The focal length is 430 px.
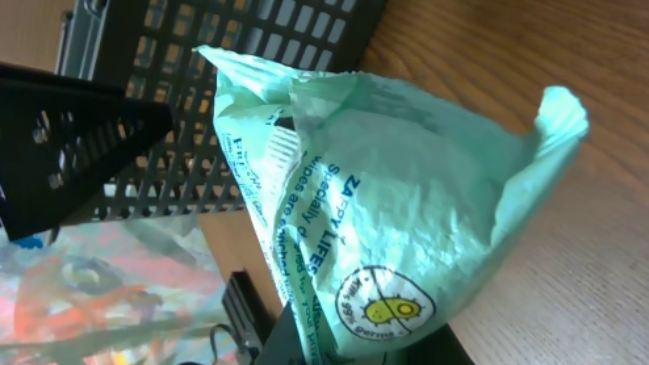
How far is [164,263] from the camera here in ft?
3.572

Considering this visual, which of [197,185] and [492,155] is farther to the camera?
[197,185]

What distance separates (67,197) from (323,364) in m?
0.183

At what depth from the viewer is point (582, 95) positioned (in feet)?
0.963

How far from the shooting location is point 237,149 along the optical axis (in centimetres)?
8.9

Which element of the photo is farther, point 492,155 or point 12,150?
point 12,150

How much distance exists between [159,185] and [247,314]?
256mm

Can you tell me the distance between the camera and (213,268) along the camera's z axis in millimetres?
1172

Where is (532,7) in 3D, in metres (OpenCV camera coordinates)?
(0.169, -0.142, 0.330)

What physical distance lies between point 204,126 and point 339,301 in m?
0.403

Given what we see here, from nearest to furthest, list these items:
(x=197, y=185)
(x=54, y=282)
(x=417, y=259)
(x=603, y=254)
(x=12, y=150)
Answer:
(x=417, y=259), (x=12, y=150), (x=603, y=254), (x=197, y=185), (x=54, y=282)

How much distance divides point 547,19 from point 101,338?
3.985 feet

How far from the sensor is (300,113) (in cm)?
7.5

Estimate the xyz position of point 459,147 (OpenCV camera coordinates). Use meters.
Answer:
(0.022, -0.006, 0.068)

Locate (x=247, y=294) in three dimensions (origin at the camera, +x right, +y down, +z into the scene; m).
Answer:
(-0.115, 0.169, 0.656)

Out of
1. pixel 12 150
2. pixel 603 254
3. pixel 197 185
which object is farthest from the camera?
pixel 197 185

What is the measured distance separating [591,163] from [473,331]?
0.536 ft

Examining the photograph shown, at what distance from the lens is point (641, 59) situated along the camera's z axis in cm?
26.4

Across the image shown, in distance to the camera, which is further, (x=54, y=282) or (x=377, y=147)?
(x=54, y=282)

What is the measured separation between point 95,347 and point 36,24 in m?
0.810

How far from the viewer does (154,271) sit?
1.089 metres

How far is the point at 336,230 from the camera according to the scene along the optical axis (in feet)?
0.212

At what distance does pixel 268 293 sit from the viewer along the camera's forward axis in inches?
24.80
